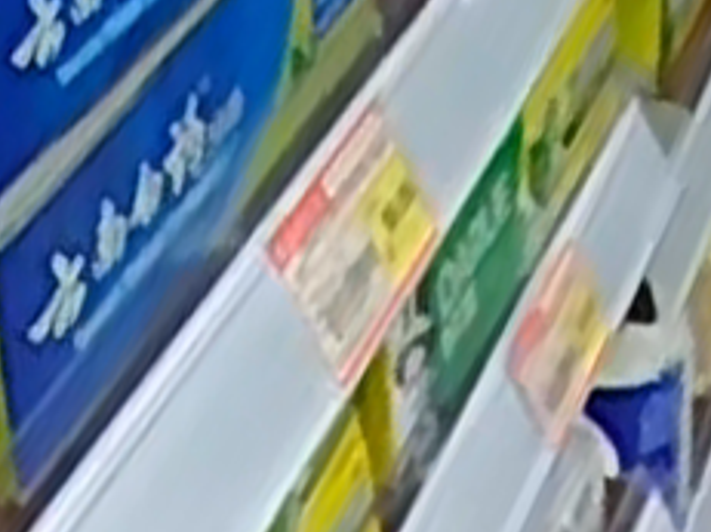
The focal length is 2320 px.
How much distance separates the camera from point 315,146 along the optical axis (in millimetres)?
519

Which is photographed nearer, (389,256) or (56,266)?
(56,266)

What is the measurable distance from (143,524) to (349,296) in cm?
8.9

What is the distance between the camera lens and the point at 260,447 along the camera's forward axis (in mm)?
488

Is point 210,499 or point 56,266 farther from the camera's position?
point 210,499

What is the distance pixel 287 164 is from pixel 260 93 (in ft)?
0.075

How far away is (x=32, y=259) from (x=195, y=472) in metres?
0.077

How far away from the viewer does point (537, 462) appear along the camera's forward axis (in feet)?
2.414

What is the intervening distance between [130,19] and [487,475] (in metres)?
0.314

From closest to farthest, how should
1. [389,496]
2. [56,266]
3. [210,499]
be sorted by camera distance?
[56,266]
[210,499]
[389,496]

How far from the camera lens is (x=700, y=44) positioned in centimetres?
111.4

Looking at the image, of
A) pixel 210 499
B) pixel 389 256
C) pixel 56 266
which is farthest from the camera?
pixel 389 256

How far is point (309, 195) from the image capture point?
509mm

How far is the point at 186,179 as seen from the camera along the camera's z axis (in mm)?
465

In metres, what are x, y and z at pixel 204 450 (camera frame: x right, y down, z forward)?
(-0.030, 0.037, 0.472)

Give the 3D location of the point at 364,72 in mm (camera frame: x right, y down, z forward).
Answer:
(2, -46, 554)

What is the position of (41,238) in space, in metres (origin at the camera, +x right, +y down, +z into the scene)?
(-0.054, -0.005, 0.412)

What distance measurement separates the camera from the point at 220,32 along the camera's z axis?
18.66 inches

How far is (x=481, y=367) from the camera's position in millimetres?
720

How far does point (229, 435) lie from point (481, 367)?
0.249 m

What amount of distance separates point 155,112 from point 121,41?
2.4 cm

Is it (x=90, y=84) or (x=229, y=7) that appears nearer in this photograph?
(x=90, y=84)

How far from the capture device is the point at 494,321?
2.405 feet
